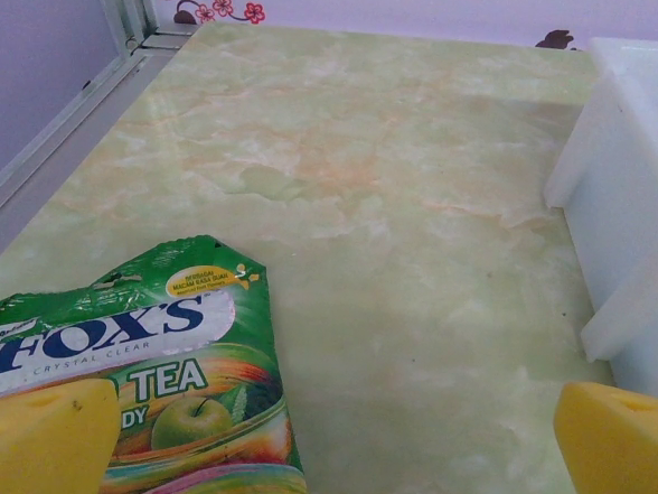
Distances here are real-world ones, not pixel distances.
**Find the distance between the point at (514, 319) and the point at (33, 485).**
Approximately 17.9 cm.

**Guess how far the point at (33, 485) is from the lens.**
Approximately 7.0 cm.

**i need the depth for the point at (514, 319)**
Approximately 19.4 cm.

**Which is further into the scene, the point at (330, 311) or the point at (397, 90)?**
The point at (397, 90).

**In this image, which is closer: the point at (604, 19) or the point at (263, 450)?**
The point at (263, 450).

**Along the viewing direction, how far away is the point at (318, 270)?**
Approximately 21.2 cm.

